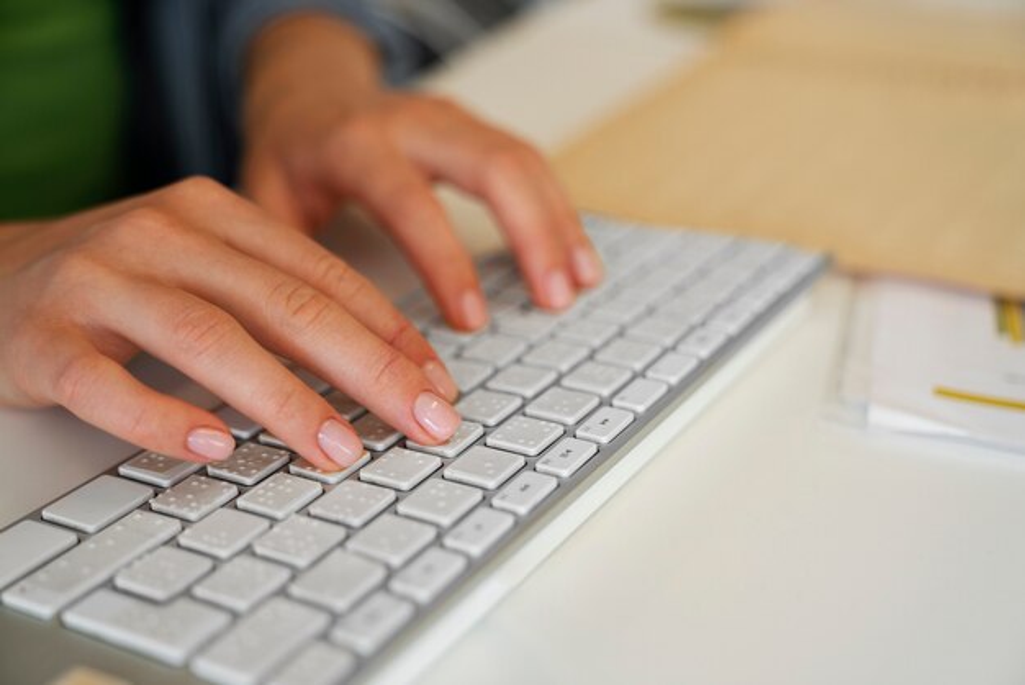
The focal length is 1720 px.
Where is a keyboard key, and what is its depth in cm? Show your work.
Location: (146, 625)
Edge pixels: (63, 615), (220, 631)
Span in the image = sqrt((220 - 63)^2 + (631 - 615)^2) = 158 px
Physical span ≈ 3.0 cm
Distance = focal length * physical span / span in the image = 1720 * 3.0 / 158 = 32.7 cm
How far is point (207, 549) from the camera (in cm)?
34.4
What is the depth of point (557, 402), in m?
0.39
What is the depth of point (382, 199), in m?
0.48
